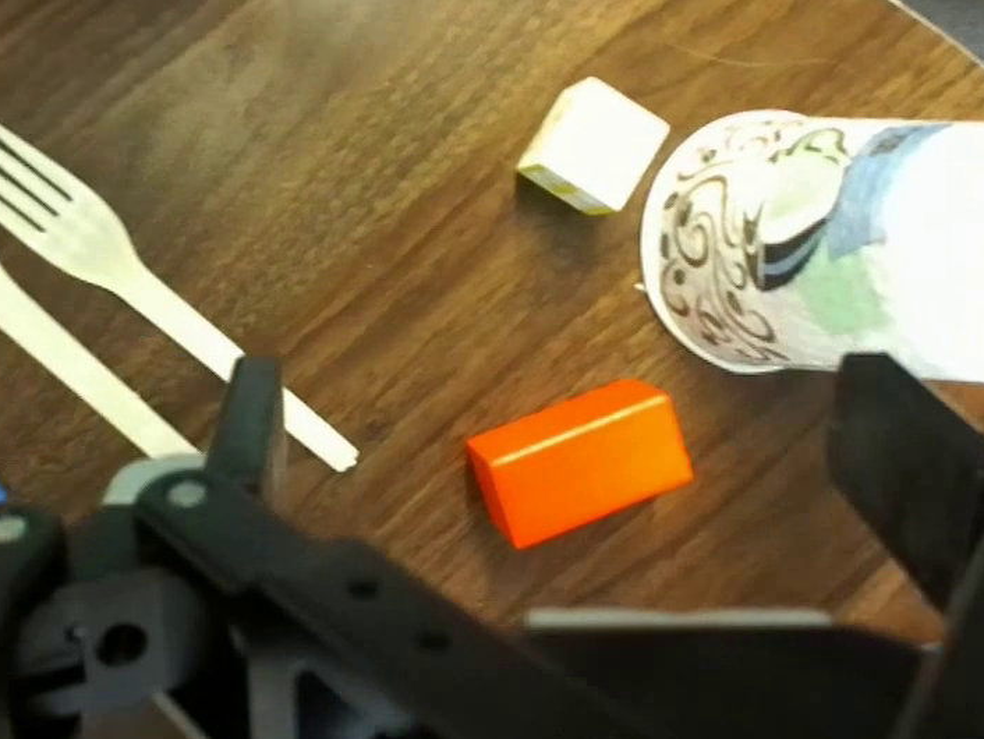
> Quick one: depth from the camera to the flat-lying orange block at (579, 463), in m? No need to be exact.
about 0.31 m
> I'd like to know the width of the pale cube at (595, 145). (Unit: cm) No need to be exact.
about 3 cm
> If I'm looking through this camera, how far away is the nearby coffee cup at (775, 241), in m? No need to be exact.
about 0.28 m
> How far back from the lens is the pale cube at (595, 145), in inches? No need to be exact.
about 12 in
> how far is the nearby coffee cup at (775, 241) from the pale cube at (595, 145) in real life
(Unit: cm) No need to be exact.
about 6 cm
